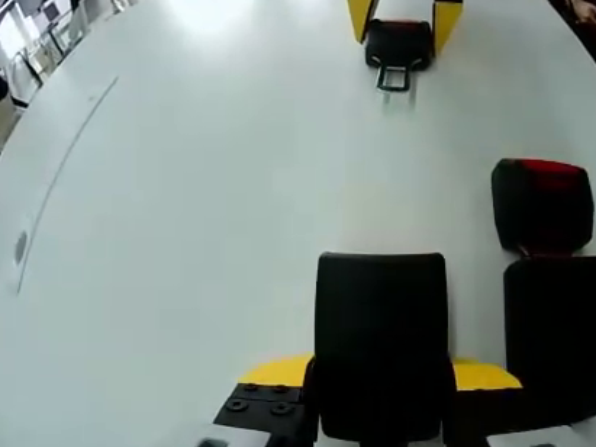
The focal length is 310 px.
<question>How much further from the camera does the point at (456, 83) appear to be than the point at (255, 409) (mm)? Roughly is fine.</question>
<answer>104 millimeters behind.</answer>
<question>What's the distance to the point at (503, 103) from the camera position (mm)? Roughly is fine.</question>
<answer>Approximately 163 millimeters.</answer>
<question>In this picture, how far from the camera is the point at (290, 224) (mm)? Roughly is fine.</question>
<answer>Somewhere near 161 millimeters.</answer>
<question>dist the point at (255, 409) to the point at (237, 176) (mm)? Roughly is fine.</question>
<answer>Estimated: 138 millimeters.</answer>
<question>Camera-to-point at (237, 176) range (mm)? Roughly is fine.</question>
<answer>About 185 millimeters from the camera.</answer>
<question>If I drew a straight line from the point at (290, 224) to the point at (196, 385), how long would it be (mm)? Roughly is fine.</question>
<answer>Around 99 millimeters, point to point.</answer>
